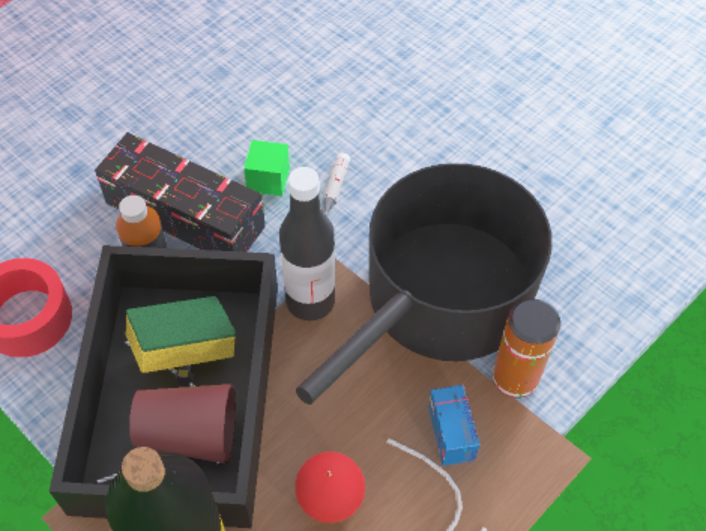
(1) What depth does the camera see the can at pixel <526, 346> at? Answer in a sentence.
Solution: The distance from the camera to the can at pixel <526, 346> comes out to 39.6 inches.
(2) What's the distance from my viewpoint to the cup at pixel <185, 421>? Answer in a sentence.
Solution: The range from the camera to the cup at pixel <185, 421> is 39.2 inches.
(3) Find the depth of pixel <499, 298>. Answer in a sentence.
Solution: The depth of pixel <499, 298> is 46.2 inches.
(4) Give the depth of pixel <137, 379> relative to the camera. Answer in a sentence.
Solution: Seen from the camera, pixel <137, 379> lies at a depth of 43.7 inches.
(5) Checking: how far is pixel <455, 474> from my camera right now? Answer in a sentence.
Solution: From where the picture was taken, pixel <455, 474> is about 41.5 inches away.
